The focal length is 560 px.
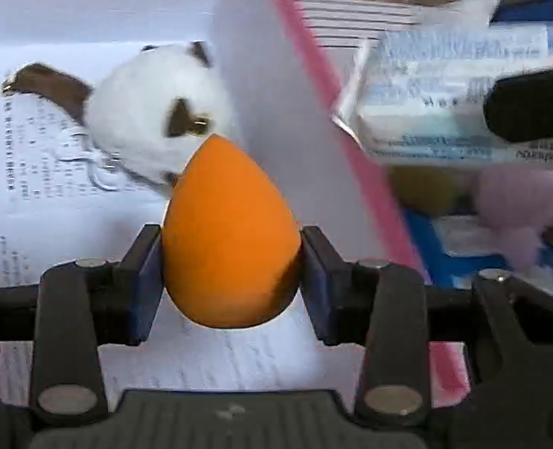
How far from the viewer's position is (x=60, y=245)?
277 mm

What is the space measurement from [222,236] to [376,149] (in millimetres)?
54

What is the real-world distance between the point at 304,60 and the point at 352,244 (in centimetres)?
9.2

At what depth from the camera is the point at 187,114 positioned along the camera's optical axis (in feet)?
0.849

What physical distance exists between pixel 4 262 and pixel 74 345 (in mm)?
214

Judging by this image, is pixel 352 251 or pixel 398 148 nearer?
pixel 398 148

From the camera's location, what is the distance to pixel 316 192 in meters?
0.269

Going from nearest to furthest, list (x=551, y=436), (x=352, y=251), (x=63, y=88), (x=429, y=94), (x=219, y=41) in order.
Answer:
1. (x=551, y=436)
2. (x=429, y=94)
3. (x=352, y=251)
4. (x=63, y=88)
5. (x=219, y=41)

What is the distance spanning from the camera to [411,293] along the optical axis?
10.1cm

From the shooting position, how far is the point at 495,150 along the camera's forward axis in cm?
14.5

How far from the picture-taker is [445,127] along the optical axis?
0.487 feet

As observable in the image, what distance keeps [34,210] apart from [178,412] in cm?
25.2

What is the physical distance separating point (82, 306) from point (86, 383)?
2.7 centimetres

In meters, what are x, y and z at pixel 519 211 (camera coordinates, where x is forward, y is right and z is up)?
(0.324, 0.151, 0.003)

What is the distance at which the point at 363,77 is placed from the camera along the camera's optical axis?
0.168 metres

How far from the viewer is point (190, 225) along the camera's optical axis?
14.6 centimetres

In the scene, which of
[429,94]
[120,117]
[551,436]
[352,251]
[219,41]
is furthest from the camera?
[219,41]

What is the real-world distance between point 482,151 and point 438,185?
0.191 m

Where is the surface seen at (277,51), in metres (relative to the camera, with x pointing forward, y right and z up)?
(0.283, 0.001, 0.091)

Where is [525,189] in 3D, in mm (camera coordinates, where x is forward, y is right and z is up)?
(322, 155, 16)

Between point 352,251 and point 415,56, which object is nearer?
point 415,56

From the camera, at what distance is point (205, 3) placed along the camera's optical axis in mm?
342

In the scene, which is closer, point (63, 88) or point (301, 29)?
point (301, 29)
